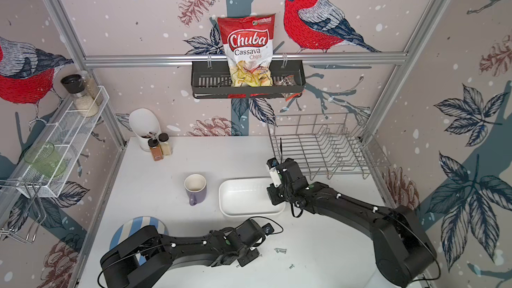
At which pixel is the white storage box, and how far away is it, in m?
(238, 196), 1.034 m
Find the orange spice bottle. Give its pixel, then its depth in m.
(157, 154), 1.130 m
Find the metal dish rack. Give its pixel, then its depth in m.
(330, 146), 1.129 m
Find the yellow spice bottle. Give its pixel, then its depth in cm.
(167, 148), 114.7 cm
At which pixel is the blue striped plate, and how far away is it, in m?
(131, 227), 0.950 m
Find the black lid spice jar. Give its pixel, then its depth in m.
(75, 84), 0.799 m
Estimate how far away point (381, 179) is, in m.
1.144
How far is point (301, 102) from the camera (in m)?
1.153
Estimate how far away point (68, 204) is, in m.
0.897
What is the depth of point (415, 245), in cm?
49.1
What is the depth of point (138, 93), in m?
1.093
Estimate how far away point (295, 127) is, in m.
1.239
